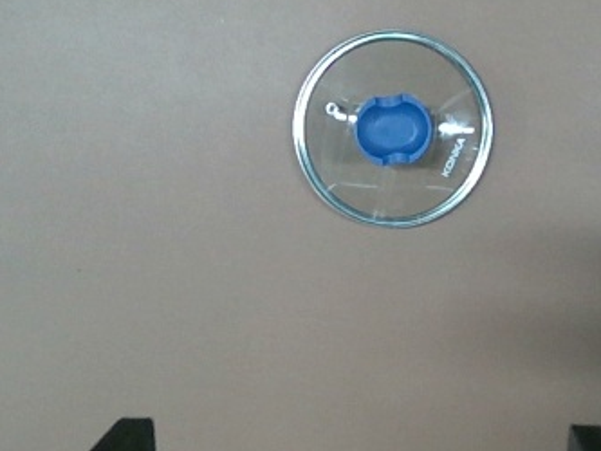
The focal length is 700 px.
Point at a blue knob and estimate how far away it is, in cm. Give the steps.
Location: (394, 125)
Edges: (356, 129), (432, 129)
Size in the image = 432 - 356 = 76 px
Real size ≈ 6.1 cm
Depth = focal length · real size / size in the image = 700 · 6.1 / 76 = 56.2 cm
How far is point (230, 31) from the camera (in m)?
0.608
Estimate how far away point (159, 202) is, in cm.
62.0
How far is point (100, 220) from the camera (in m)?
0.621
